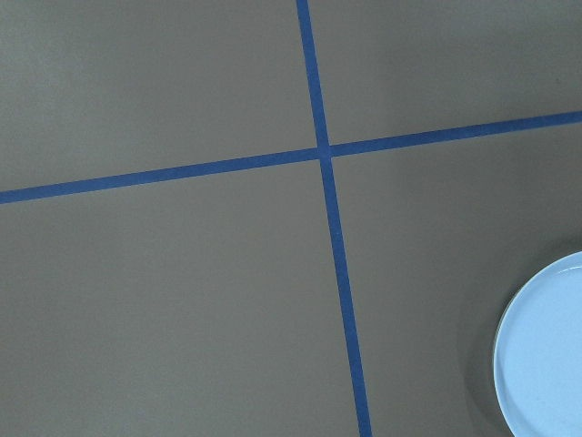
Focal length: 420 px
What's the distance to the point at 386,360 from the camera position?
About 13.8 in.

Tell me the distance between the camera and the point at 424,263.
About 13.9 in.

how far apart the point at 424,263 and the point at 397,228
About 1.4 in.

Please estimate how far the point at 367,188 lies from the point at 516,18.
About 7.6 in.

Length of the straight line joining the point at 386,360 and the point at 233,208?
About 7.1 in.

